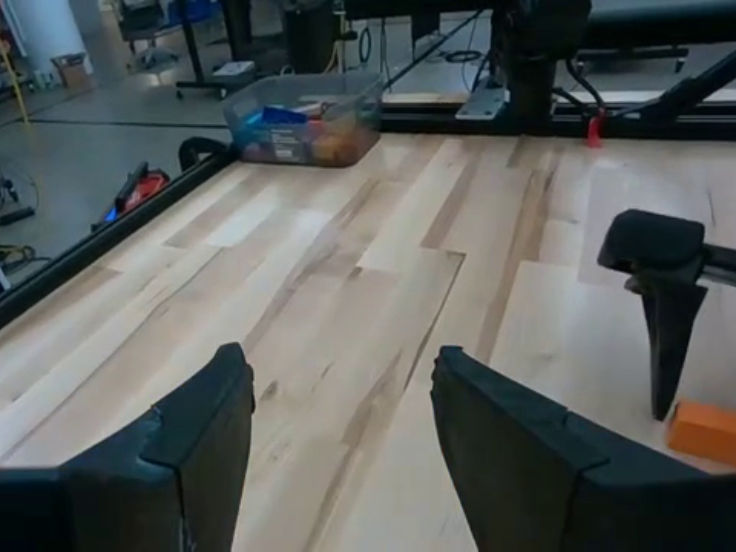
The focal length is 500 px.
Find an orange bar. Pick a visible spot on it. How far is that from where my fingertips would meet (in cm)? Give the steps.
Where the fingertips would meet: at (344, 367), depth ≈ 11.0 cm
Orange bar: at (726, 436), depth ≈ 24.1 cm
Forward = object depth - fingertip depth = 24.1 - 11.0 = 13.1 cm
Right of the fingertips ≈ 19.9 cm
Down from the fingertips ≈ 5.7 cm
Total distance = √(forward² + right² + down²) = √(13.1² + 19.9² + 5.7²) = 24.5 cm
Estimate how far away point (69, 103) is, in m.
4.987
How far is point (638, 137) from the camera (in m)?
0.561
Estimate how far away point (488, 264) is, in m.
0.416
